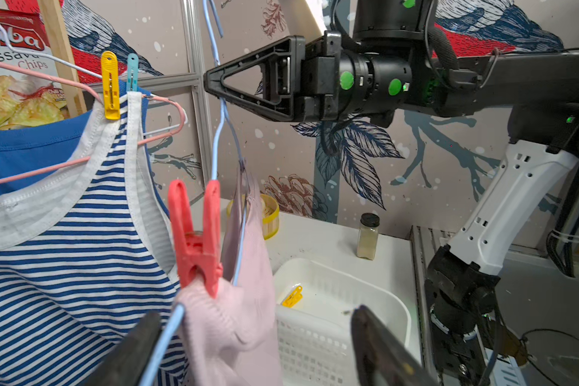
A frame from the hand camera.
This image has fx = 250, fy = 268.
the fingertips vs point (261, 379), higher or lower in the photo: Higher.
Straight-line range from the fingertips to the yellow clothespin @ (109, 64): 0.233 m.
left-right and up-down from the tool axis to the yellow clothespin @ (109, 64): Left 0.128 m, up 0.069 m.
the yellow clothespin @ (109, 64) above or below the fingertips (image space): Above.
